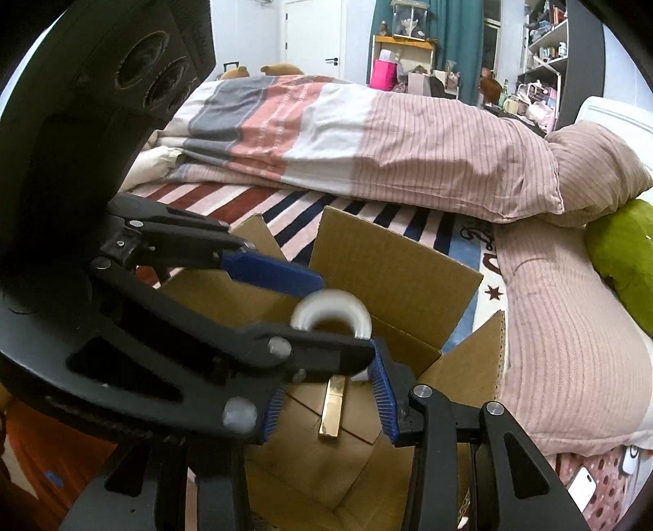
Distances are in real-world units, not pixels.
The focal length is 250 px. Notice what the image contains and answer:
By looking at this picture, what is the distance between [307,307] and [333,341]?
0.062 meters

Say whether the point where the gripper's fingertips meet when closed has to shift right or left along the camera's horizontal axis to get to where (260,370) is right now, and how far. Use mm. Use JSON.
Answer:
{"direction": "left", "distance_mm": 17}

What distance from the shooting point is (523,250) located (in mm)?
358

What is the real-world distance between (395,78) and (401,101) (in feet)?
6.945

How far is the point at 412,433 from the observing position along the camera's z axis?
0.062m

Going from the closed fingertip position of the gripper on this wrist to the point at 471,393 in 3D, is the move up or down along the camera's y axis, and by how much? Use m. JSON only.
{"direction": "down", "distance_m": 0.022}

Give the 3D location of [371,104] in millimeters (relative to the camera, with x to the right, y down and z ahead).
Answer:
(108, -412, 486)

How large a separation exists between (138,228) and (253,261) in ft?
0.208

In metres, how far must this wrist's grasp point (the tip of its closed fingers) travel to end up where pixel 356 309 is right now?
0.027

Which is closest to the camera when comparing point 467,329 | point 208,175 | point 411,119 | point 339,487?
point 339,487

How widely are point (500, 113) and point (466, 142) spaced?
0.955 metres

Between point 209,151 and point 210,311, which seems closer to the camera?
point 210,311

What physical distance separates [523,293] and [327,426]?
0.342m

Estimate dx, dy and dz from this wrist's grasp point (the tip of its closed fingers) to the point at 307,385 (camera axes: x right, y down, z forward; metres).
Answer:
(-0.021, 0.076, 0.119)

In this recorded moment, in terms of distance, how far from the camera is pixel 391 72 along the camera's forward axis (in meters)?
1.764

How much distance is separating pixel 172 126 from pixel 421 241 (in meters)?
0.778

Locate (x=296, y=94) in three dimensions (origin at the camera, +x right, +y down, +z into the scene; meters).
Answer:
(-0.079, -0.503, 0.548)

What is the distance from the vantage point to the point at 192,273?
142 mm

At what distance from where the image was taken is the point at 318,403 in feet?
0.777

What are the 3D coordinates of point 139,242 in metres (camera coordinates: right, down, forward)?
(-0.077, -0.015, 0.082)

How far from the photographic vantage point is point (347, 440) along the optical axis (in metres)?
0.211

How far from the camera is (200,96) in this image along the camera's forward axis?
1.842 feet

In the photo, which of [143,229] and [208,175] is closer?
[143,229]

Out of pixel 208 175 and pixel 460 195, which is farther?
pixel 208 175

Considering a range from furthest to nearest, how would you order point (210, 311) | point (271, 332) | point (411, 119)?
point (411, 119)
point (210, 311)
point (271, 332)

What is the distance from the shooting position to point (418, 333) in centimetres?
18.5

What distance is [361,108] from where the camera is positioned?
1.574 feet
